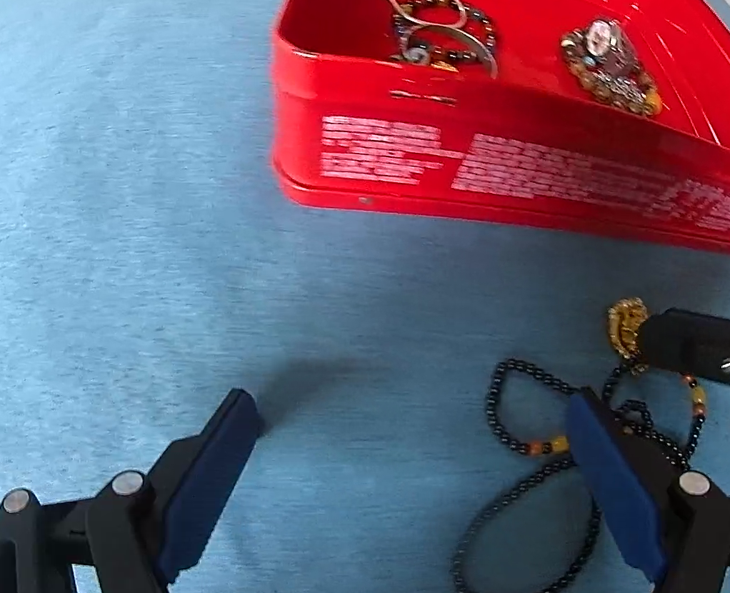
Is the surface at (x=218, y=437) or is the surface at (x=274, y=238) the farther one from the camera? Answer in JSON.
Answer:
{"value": "surface at (x=274, y=238)"}
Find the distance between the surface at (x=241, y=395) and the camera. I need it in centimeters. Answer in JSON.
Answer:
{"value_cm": 11.3}
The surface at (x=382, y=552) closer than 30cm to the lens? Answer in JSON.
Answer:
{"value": true}
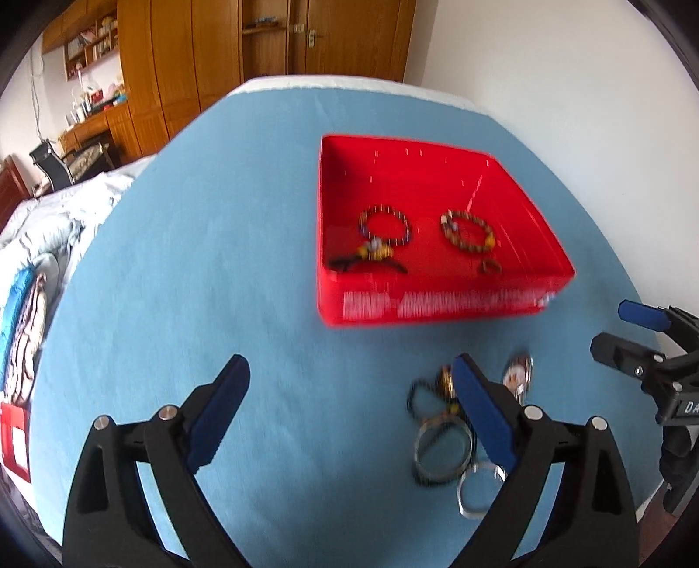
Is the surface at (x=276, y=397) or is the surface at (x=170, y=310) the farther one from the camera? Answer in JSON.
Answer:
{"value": "surface at (x=170, y=310)"}
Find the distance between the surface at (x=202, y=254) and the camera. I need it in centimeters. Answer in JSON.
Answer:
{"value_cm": 25.7}
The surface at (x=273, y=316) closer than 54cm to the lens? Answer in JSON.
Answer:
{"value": true}
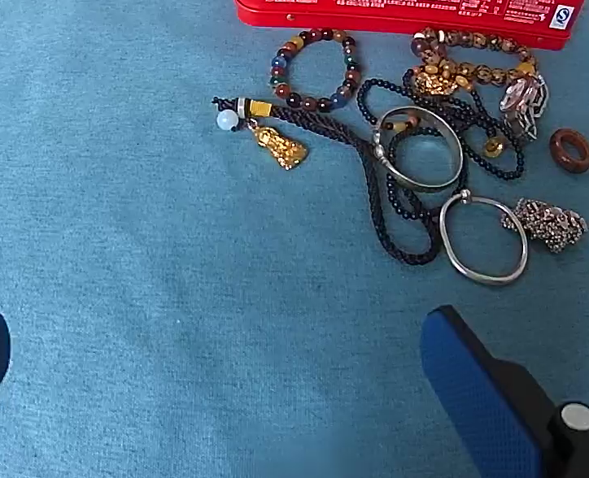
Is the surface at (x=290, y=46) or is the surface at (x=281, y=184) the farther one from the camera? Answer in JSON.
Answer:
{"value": "surface at (x=290, y=46)"}
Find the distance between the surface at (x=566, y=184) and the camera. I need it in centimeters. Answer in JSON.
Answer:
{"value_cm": 21.9}
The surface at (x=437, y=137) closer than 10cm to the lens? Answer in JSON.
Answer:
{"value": false}
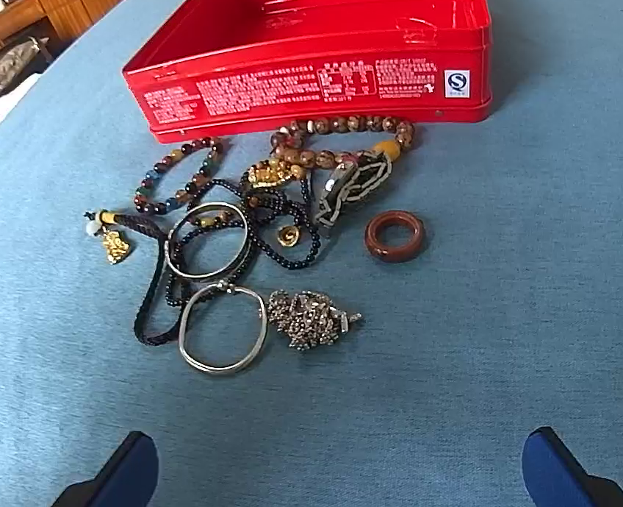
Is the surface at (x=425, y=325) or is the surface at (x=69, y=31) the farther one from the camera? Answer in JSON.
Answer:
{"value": "surface at (x=69, y=31)"}
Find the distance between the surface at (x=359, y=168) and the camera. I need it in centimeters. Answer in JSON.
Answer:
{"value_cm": 23.6}
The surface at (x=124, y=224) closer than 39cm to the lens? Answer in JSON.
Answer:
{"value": true}
